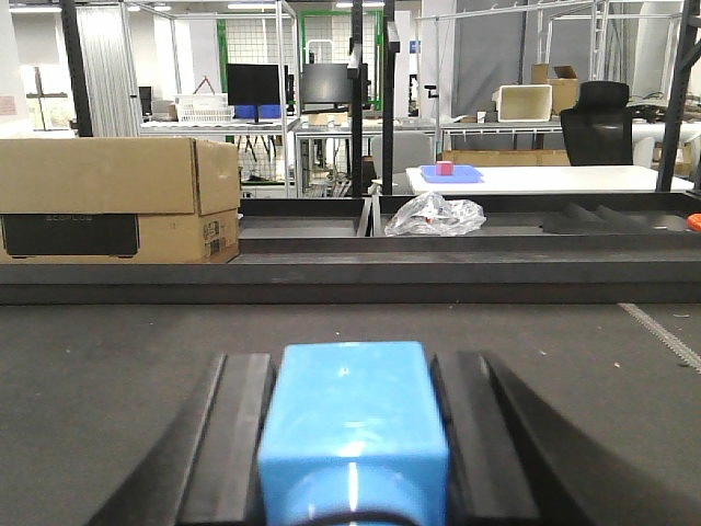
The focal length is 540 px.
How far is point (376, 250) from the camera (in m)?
1.135
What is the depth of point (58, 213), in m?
0.939
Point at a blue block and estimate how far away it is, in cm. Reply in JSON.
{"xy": [354, 443], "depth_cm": 8.1}
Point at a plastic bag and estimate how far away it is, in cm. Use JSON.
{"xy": [427, 214], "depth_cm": 162.5}
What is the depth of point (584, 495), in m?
0.068
